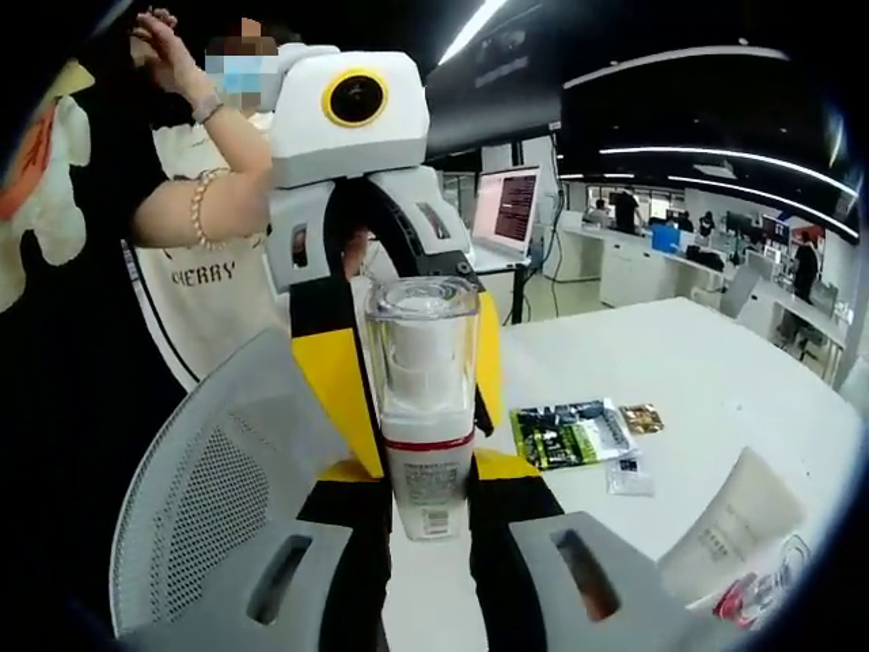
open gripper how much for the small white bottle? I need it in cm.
2.7 cm
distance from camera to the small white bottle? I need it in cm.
7.0 cm
